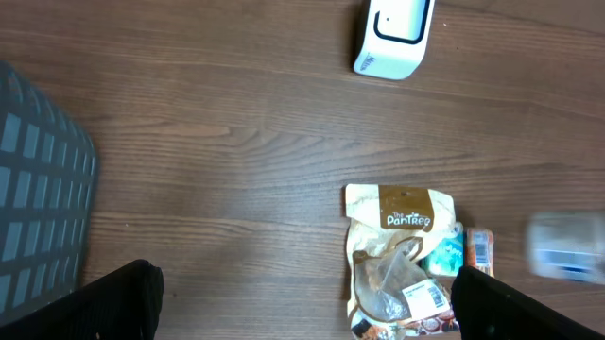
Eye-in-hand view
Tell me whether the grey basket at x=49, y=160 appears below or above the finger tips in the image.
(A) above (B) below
(A) above
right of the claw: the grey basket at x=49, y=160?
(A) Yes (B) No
(B) No
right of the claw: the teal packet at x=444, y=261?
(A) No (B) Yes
(B) Yes
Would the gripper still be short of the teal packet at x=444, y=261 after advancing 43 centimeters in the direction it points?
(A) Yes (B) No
(B) No
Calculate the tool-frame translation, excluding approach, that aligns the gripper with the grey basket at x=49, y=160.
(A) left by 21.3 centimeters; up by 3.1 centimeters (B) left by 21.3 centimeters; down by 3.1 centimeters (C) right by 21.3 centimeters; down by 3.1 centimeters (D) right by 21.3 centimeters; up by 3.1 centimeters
(B) left by 21.3 centimeters; down by 3.1 centimeters
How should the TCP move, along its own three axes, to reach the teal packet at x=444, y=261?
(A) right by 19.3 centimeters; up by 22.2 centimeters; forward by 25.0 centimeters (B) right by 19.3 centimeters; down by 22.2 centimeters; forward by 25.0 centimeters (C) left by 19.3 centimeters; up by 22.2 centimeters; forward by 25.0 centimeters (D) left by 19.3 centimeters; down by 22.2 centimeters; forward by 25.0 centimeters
(B) right by 19.3 centimeters; down by 22.2 centimeters; forward by 25.0 centimeters
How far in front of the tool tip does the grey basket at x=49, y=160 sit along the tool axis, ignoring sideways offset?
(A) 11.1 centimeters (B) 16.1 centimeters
(B) 16.1 centimeters
